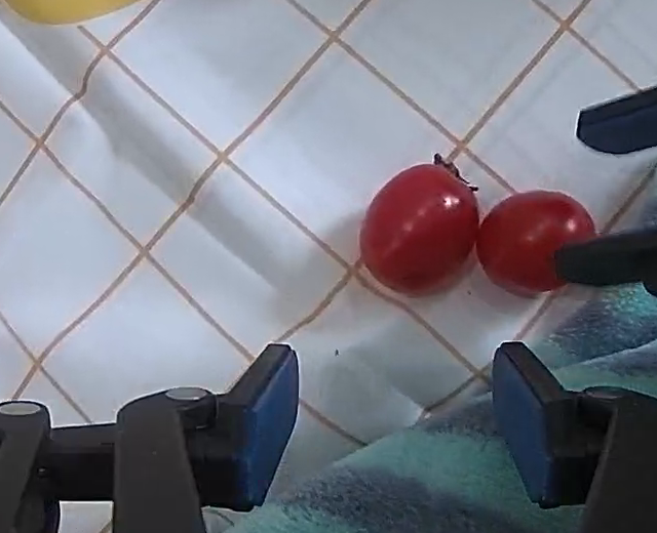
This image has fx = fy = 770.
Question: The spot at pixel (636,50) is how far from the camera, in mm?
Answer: 209 millimeters

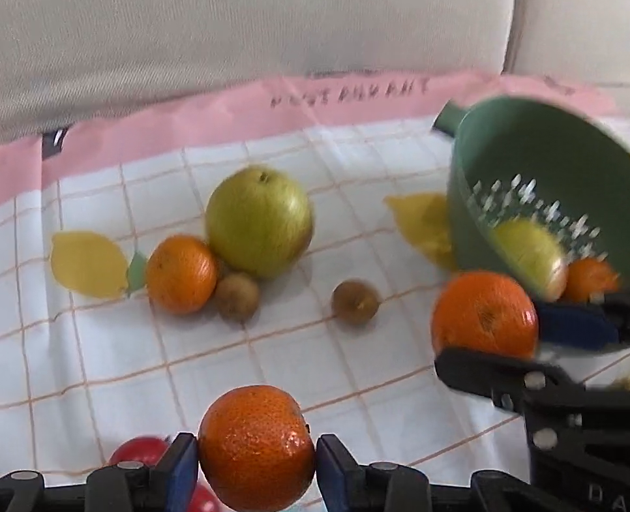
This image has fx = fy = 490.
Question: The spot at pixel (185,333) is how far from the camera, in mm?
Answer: 273 millimeters

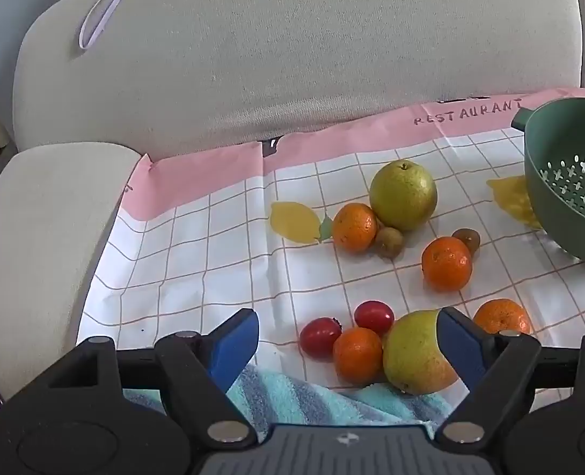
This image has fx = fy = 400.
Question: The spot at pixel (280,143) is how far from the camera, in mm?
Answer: 507 millimeters

